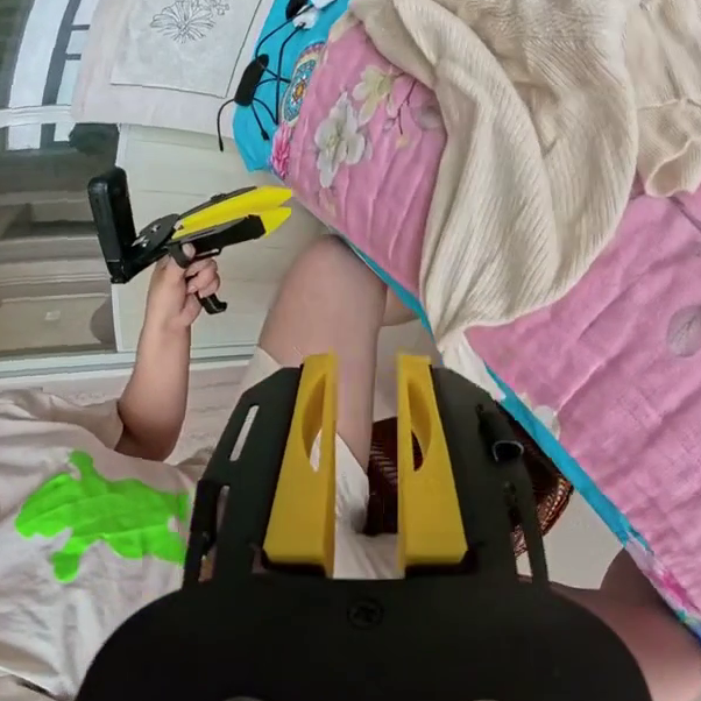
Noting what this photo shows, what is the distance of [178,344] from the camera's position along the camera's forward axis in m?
0.376

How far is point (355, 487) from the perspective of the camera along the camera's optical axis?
0.385m

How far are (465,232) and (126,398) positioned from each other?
0.456 m

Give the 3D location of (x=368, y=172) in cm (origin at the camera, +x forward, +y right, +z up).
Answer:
(29.5, 1.7, 17.5)

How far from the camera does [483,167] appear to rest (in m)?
0.183

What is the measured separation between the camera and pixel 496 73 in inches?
5.99

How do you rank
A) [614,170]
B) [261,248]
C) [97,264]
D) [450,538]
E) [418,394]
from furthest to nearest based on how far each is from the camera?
[97,264] > [261,248] > [614,170] > [418,394] > [450,538]

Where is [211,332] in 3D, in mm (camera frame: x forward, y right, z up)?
(1286, -578, 76)

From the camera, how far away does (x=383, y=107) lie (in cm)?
25.9

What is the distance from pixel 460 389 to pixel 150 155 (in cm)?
108.5

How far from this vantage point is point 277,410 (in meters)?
0.091

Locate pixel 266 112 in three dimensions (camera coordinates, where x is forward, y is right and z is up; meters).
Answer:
(0.536, -0.170, 0.469)

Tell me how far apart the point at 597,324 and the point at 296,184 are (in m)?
0.434

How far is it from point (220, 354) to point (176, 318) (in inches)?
42.60

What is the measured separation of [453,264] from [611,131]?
0.133 meters

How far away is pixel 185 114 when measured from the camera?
63.5cm

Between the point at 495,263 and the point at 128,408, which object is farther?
the point at 128,408

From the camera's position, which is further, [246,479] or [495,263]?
[495,263]

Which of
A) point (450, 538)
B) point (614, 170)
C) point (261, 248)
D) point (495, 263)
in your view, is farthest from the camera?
point (261, 248)

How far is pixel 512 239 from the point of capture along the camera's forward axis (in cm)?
17.4

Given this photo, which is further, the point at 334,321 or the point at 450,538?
the point at 334,321

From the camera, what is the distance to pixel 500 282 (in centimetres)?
19.1

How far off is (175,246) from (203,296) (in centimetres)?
7.5
